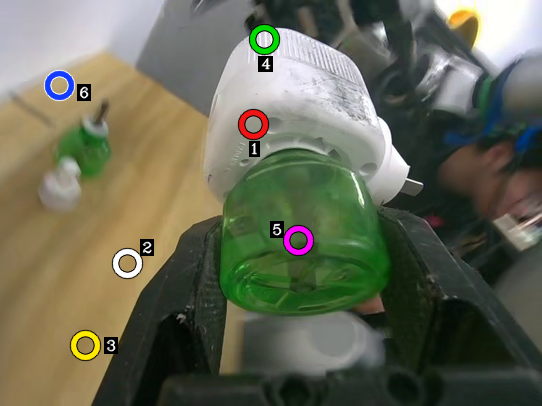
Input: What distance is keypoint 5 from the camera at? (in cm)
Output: The distance from the camera to keypoint 5 is 7.1 centimeters.
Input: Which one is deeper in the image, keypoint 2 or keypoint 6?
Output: Measured from the camera, the farther of keypoint 6 and keypoint 2 is keypoint 6.
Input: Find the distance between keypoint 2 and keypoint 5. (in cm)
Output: The 3D distance between keypoint 2 and keypoint 5 comes to 28.3 centimeters.
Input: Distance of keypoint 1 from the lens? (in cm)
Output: Keypoint 1 appears at a camera distance of 8.9 centimeters.
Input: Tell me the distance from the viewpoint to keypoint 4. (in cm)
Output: Keypoint 4 is at a depth of 10.8 centimeters.
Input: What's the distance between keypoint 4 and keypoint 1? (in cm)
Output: The straight-line distance between keypoint 4 and keypoint 1 is 3.8 centimeters.
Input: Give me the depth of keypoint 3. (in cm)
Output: The distance from the camera to keypoint 3 comes out to 25.0 centimeters.
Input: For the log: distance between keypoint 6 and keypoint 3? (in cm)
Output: The actual distance between keypoint 6 and keypoint 3 is close to 33.3 centimeters.
